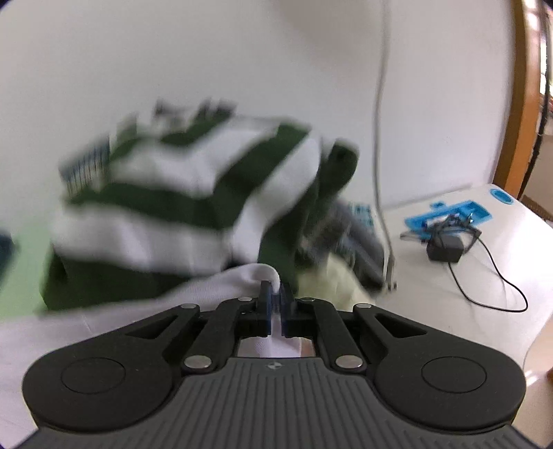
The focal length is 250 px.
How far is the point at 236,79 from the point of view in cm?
33.8

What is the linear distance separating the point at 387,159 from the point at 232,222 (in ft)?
1.452

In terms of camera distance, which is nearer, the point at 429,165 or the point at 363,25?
the point at 363,25

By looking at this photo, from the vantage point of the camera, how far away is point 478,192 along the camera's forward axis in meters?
0.620

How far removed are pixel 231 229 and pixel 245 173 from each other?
45 mm

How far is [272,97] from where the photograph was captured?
0.369 m

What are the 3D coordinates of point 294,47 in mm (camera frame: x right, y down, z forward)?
(29, -276, 333)

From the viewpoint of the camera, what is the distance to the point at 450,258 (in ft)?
1.250

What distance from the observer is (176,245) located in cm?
15.0

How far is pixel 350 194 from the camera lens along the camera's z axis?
0.512 m

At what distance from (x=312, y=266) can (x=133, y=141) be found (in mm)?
186

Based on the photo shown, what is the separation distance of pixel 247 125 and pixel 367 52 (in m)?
0.328

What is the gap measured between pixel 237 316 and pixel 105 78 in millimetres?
384

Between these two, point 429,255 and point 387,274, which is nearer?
point 387,274

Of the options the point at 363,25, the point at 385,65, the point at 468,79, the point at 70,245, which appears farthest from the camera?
the point at 468,79

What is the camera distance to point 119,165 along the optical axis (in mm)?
154

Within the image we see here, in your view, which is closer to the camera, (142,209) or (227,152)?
(142,209)

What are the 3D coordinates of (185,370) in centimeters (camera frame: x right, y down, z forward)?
(-2.2, 3.6, 5.2)

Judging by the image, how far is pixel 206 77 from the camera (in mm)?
322

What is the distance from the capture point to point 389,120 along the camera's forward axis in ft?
1.492

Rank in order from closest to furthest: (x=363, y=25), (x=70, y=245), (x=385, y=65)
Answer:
(x=70, y=245) → (x=363, y=25) → (x=385, y=65)

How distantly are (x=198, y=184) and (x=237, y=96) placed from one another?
24.9cm

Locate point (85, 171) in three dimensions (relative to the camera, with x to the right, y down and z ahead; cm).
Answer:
(-21.1, -5.7, 22.3)
